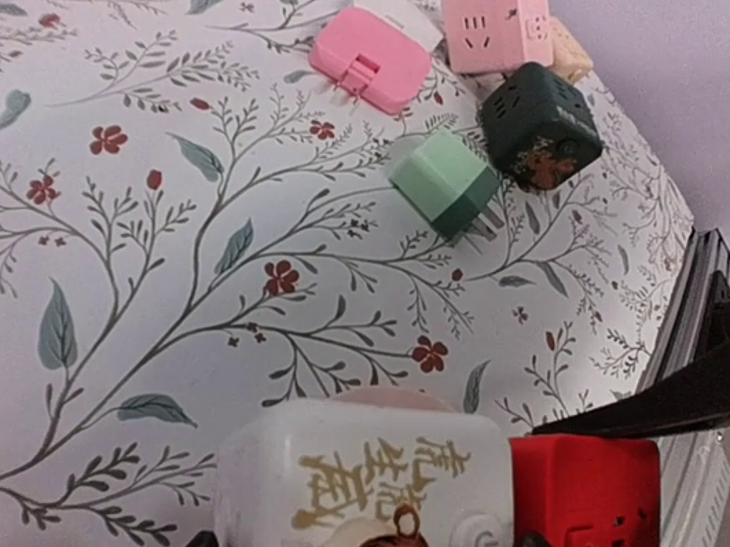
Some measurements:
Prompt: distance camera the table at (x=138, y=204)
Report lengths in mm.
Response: 165 mm.

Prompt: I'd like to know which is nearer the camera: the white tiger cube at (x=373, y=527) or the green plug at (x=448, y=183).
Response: The closer one is the white tiger cube.

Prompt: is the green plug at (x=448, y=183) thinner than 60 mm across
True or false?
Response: True

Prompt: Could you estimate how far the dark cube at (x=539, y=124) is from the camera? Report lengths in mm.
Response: 242 mm, roughly.

